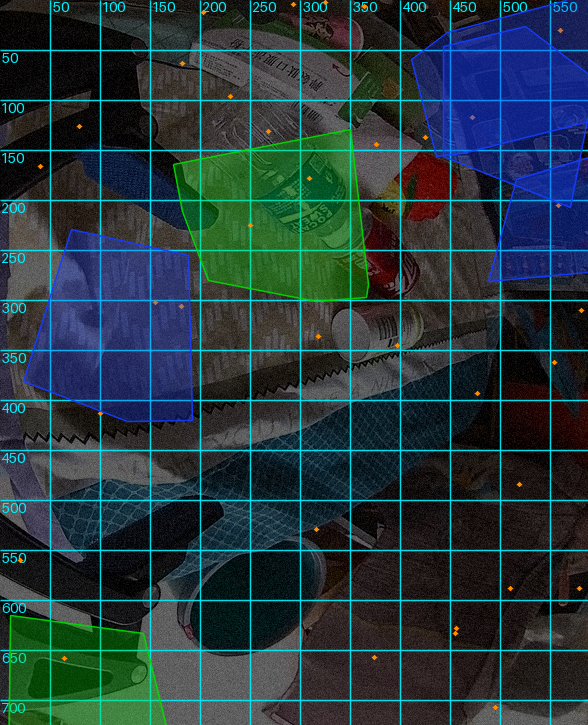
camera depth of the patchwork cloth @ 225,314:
23.3 cm.
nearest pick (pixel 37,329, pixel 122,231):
Pixel 37,329.
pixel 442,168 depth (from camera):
27.5 cm.
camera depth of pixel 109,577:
5.5 cm.
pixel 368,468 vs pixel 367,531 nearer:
Pixel 368,468.
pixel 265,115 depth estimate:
21.8 cm.
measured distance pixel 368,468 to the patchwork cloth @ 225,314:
25.7 cm.
